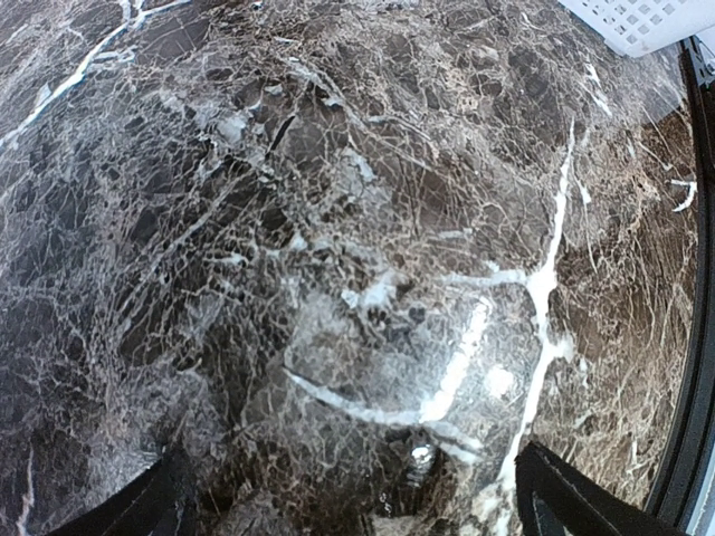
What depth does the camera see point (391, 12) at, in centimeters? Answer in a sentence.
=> Point (391, 12) sits about 16.3 centimeters away.
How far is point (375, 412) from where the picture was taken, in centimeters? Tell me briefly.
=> Estimated at 11.5 centimeters.
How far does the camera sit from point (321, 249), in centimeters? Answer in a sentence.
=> The depth is 12.5 centimeters.
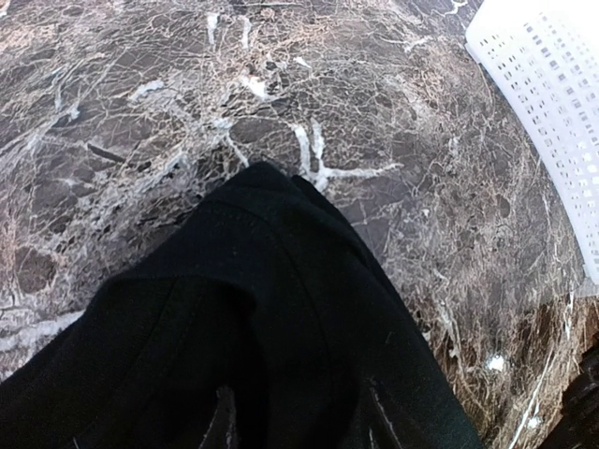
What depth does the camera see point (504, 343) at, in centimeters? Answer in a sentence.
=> Point (504, 343) sits about 15.4 centimeters away.
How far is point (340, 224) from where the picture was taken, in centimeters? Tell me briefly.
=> Estimated at 12.3 centimeters.
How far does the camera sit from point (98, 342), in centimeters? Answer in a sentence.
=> The depth is 8.2 centimeters.
